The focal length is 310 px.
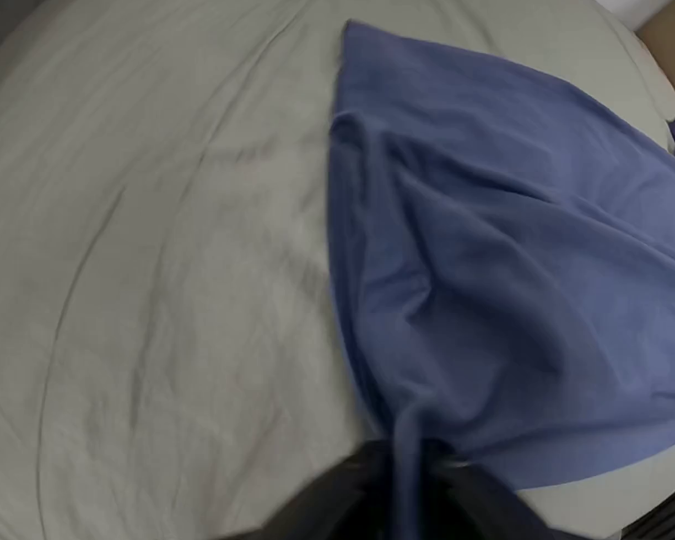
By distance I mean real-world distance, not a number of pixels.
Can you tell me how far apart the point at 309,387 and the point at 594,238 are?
0.656 feet

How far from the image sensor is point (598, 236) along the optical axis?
162 millimetres

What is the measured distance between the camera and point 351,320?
13.4cm

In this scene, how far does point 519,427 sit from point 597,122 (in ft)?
0.89

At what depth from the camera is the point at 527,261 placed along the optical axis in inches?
5.74

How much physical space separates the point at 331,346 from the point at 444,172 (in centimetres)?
11.5

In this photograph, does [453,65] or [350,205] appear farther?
[453,65]

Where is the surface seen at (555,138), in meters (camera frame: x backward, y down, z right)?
(-0.187, -0.108, 0.158)

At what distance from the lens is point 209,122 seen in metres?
0.15

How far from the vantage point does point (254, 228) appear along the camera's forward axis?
0.14m

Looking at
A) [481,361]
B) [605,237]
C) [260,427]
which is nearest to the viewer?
[260,427]

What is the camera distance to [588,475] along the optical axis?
0.12 m

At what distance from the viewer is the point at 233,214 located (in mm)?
142

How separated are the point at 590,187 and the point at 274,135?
8.49 inches

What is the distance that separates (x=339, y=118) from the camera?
0.546 ft

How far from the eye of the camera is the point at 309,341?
0.421 feet

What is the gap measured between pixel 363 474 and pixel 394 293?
8.7cm

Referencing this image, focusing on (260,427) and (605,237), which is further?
(605,237)

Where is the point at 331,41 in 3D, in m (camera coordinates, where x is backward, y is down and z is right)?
(-0.178, -0.153, -0.012)

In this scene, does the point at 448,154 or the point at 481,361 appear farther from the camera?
the point at 448,154

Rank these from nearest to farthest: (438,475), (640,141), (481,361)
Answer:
(438,475)
(481,361)
(640,141)

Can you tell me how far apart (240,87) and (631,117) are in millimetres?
411

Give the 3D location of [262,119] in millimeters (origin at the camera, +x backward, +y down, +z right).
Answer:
(-155, -79, -42)
